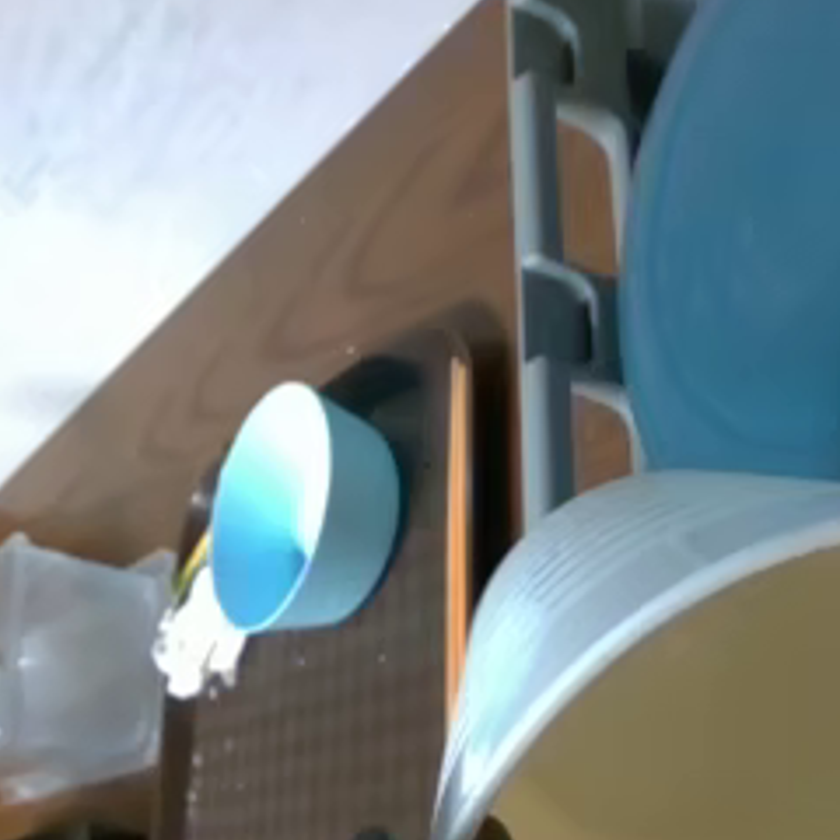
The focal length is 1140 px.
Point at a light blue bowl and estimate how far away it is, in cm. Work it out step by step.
Location: (281, 491)
Edge pixels: (289, 627), (322, 402)
Apparent size = √((322 - 289)² + (627 - 402)²) = 227 px
True size ≈ 10.7 cm
Distance = focal length × true size / apparent size = 1140 × 10.7 / 227 = 53.7 cm
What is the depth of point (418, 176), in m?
0.583
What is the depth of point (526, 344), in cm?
30.4
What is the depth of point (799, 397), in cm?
21.9
